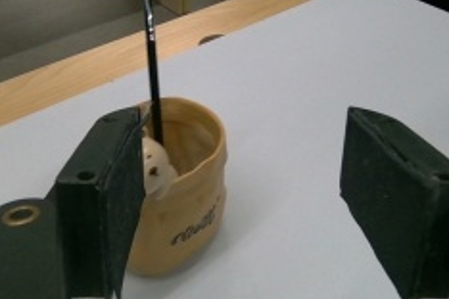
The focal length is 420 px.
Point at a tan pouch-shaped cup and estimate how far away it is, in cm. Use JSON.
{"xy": [181, 215], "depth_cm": 22.4}
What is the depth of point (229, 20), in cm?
53.6
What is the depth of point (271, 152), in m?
0.330
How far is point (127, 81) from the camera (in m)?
0.401
